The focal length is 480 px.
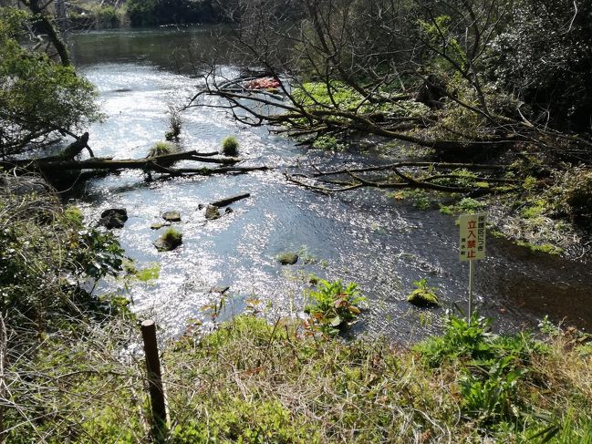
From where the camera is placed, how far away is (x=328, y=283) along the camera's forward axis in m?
6.21

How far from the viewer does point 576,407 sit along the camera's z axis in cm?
355

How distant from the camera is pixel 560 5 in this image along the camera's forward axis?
9.50 meters

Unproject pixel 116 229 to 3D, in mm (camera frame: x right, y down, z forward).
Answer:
(-3201, 130, 8566)

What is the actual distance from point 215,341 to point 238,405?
4.60 feet

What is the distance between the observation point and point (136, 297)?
6.62 metres

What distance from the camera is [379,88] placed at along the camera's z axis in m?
14.9

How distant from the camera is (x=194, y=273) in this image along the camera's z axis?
23.7 ft

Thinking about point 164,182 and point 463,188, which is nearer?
point 463,188

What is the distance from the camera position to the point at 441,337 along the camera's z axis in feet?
16.4

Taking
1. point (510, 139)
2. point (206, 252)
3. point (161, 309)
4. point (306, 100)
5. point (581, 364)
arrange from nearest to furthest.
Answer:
point (581, 364)
point (161, 309)
point (206, 252)
point (510, 139)
point (306, 100)

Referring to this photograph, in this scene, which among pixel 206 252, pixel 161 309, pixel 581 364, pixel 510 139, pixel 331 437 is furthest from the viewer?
pixel 510 139

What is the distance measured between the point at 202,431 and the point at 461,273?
462 centimetres

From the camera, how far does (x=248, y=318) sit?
5708mm

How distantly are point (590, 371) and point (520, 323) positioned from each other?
1817 mm

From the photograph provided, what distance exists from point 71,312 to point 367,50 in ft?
41.7

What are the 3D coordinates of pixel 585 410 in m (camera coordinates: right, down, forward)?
(2.07, 1.35, 3.43)

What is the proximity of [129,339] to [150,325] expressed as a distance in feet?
2.75

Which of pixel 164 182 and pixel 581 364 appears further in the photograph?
pixel 164 182

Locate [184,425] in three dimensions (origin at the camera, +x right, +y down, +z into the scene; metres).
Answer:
(-0.78, 1.44, 3.39)

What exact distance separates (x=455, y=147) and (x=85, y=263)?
757 cm

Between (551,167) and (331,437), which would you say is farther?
(551,167)

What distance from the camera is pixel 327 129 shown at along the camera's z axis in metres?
11.8
